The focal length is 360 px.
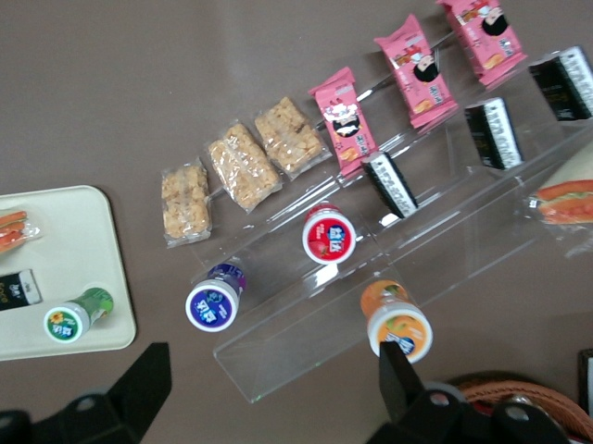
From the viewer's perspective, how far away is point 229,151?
1.612ft

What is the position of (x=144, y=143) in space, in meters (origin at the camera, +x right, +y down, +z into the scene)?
(-0.231, -0.117, 0.525)

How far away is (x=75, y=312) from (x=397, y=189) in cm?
45.5

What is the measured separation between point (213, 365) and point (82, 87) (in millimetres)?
471

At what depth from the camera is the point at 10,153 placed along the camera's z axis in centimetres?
53.4

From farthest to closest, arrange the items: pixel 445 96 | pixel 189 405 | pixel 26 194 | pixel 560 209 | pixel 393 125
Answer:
pixel 189 405 > pixel 26 194 > pixel 393 125 > pixel 445 96 > pixel 560 209

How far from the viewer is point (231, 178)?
0.494m

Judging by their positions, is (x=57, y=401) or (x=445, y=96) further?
(x=57, y=401)

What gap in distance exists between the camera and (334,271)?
54.5 cm

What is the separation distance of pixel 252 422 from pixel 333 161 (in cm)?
45.4

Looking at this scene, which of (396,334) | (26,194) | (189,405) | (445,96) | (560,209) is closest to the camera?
(396,334)

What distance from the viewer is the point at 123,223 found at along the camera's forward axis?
0.548 meters

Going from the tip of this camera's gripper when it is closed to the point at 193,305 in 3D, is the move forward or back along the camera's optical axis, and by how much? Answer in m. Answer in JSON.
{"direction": "forward", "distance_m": 0.227}

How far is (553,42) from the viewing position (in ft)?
1.573

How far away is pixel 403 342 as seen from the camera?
0.317m

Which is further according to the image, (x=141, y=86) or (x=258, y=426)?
(x=258, y=426)

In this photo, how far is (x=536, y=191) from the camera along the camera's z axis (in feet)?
1.191

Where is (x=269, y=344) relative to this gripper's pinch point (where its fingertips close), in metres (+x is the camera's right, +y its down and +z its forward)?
(-0.039, 0.134, 0.392)

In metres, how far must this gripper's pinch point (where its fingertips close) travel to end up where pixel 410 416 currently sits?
0.077

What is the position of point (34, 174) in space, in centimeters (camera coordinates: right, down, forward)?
(-40.5, -7.4, 53.8)

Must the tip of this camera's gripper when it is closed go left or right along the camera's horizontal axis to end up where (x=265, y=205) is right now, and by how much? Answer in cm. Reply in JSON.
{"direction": "left", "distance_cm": 4.2}

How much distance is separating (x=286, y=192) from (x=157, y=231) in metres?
0.210

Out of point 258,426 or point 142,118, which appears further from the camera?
point 258,426

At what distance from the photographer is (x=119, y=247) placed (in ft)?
1.820

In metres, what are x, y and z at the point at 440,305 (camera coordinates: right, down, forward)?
(0.217, 0.129, 0.552)

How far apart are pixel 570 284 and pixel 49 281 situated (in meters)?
0.814

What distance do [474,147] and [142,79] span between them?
19.16 inches
